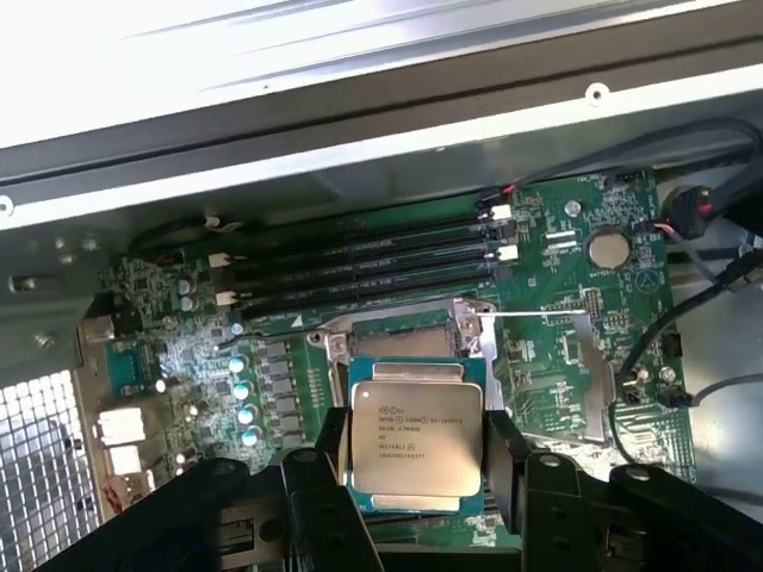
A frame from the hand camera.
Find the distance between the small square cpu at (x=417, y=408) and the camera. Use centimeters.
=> 14.2cm, roughly.
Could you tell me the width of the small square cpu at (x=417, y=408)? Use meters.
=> Somewhere near 0.039m.
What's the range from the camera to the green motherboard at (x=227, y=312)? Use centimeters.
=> It's 25.5cm away.
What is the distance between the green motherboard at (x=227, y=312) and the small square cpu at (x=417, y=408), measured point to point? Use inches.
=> I get 5.9in.
